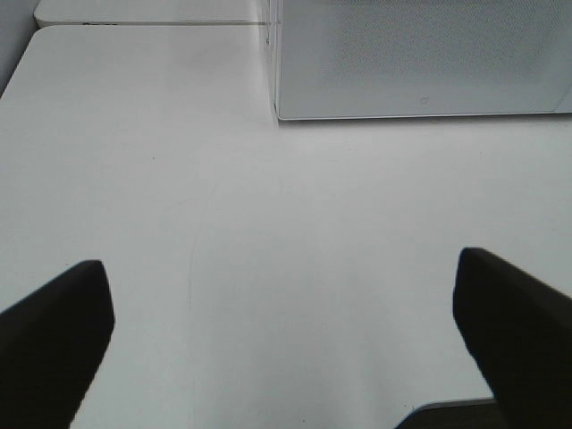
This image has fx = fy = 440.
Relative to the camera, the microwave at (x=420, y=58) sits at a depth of 0.486 m.
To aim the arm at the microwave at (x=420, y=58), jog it 0.155 m to the right and 0.040 m up.
